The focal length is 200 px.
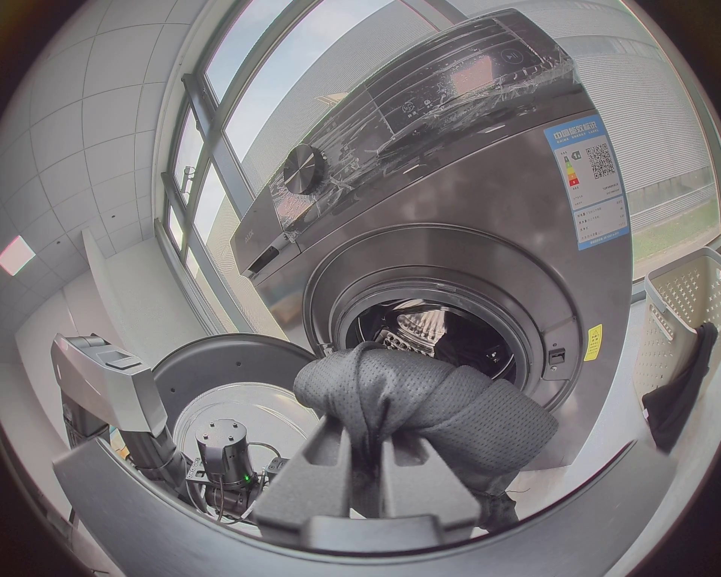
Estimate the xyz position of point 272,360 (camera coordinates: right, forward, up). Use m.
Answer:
(-0.160, 0.320, -0.131)

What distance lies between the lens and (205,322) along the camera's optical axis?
2.81 metres

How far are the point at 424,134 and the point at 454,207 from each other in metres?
0.07

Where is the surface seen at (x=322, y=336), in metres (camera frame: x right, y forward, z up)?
(-0.076, 0.374, -0.096)

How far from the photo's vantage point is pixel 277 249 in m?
0.29

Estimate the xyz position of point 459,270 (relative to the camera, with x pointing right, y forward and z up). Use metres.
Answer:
(0.104, 0.194, 0.019)

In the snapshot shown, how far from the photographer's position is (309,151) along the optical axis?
0.603 ft

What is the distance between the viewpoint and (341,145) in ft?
0.57

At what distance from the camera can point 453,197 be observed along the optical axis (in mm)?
156

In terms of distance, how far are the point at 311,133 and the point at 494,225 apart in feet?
0.72

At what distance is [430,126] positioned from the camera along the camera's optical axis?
0.13 metres

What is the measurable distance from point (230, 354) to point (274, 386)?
0.10 meters

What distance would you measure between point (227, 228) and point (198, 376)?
170.8cm

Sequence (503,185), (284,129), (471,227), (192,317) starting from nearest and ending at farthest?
(503,185), (471,227), (284,129), (192,317)

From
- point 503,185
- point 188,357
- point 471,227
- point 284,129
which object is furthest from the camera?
point 284,129

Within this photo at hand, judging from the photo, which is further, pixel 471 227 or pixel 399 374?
pixel 471 227

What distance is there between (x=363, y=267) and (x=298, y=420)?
11.52 inches

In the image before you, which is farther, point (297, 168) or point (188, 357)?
point (188, 357)

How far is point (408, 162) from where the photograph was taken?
0.509 feet

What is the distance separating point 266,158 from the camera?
3.365 feet

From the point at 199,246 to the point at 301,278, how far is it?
2610mm

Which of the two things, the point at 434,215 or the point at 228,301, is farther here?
the point at 228,301

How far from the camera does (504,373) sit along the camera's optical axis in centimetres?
29.0
